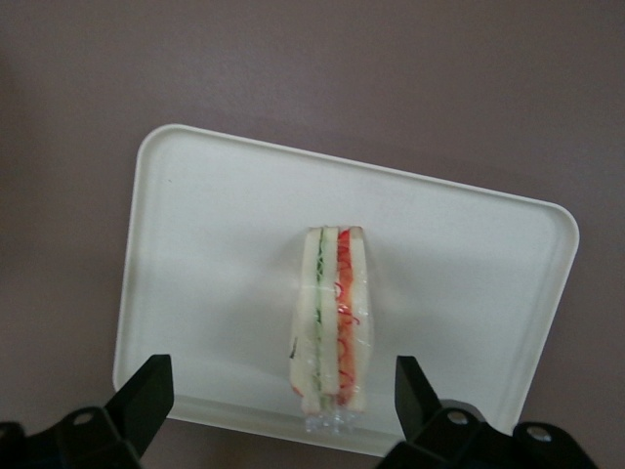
Q1. would 0.2 m of forward travel leave the gripper short of the sandwich @ (333, 322)
A1. No

Q2. Locate the tray and estimate the distance from the camera (metres).
A2. (205, 253), 0.336 m

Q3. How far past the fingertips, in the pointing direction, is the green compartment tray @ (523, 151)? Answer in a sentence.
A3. I don't see the green compartment tray anywhere in the frame.

